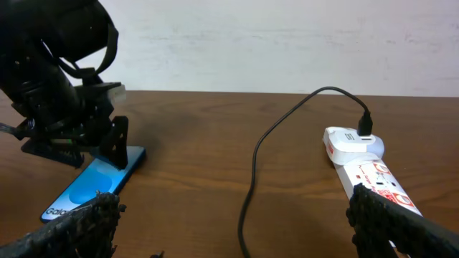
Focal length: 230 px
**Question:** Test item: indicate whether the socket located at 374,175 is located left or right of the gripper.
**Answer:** Relative to the end effector, the socket located at 374,175 falls on the right.

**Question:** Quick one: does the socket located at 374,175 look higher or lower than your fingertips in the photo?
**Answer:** The socket located at 374,175 is higher in the photo.

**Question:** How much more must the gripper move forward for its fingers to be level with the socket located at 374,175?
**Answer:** The forward distance from the fingertips along the gripper's axis to the socket located at 374,175 is 0.177m.

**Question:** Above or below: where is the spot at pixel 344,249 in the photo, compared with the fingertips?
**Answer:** The spot at pixel 344,249 appears below the fingertips in the photo.

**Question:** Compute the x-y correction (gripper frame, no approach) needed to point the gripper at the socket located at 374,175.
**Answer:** Aligning the claw with the socket located at 374,175 in the gripper frame takes 0.190m right and 0.110m down.

